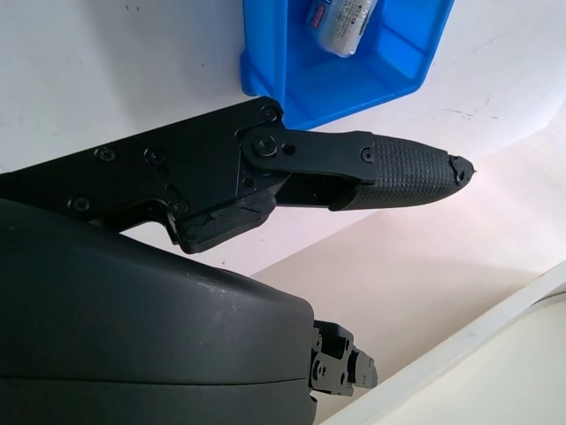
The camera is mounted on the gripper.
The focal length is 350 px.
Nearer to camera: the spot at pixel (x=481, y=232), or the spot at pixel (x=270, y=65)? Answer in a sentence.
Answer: The spot at pixel (x=270, y=65) is closer to the camera.
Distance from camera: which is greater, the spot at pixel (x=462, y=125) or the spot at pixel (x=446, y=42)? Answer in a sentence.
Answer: I'd go with the spot at pixel (x=462, y=125).
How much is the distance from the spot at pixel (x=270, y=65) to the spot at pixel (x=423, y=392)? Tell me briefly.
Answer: Estimated: 27.7 in.
